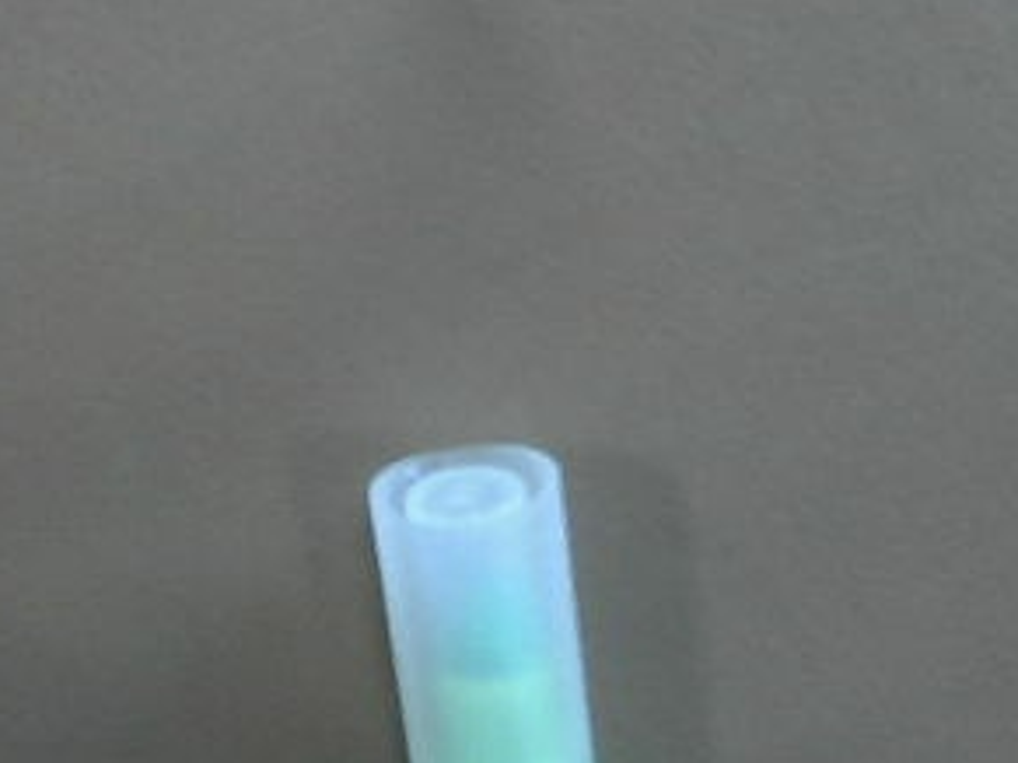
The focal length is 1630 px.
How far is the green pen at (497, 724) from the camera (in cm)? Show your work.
True size ~ 1.5 cm
Edges: (408, 736), (585, 714)
Apparent size = sqrt((585 - 408)**2 + (736 - 714)**2) = 178 px
Distance = focal length * true size / apparent size = 1630 * 1.5 / 178 = 13.7 cm
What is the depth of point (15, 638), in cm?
14.3
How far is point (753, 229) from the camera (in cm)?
13.5
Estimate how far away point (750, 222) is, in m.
0.135
